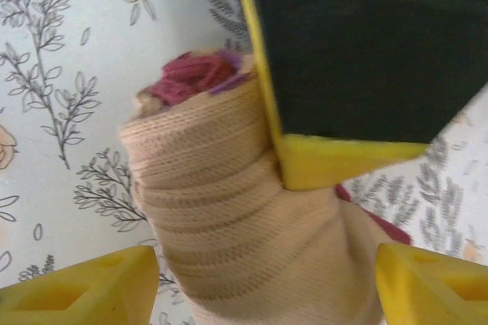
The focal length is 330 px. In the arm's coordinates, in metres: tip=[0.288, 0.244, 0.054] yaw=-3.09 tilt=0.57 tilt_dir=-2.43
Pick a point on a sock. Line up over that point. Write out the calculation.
Sock: pixel (269, 261)
Spot straight below the gripper: (267, 260)
Offset right in the picture ≈ -0.003 m
Offset up in the picture ≈ 0.003 m
Picture right, in the arm's axes = (cos(yaw), sin(yaw)) = (cos(-3.09), sin(-3.09)) = (-0.999, -0.052)
Picture up, in the arm's axes = (-sin(yaw), cos(yaw)) = (0.052, -0.999)
Move = offset right × picture right + offset up × picture up = -0.003 × (-0.999, -0.052) + 0.003 × (0.052, -0.999) = (0.003, -0.003) m
Goal = tip + move = (0.288, 0.244) + (0.003, -0.003) = (0.291, 0.241) m
Length of the move = √(0.003² + (-0.003)²) = 0.004 m
Lined up to begin with (within 0.02 m)? 0.004 < 0.02, so yes
